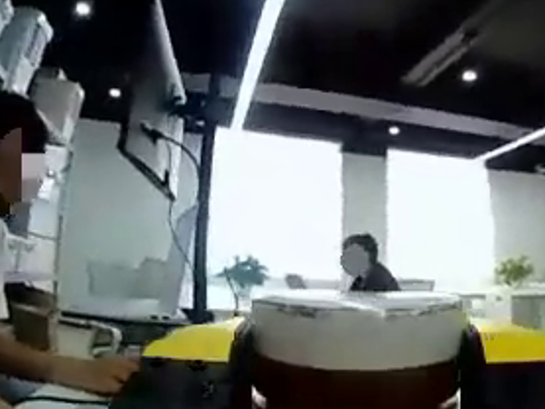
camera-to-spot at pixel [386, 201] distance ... 4.89 m
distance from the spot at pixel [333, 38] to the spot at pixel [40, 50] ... 2.33 m
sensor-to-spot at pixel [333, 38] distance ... 3.28 m
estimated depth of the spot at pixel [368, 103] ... 4.24 m
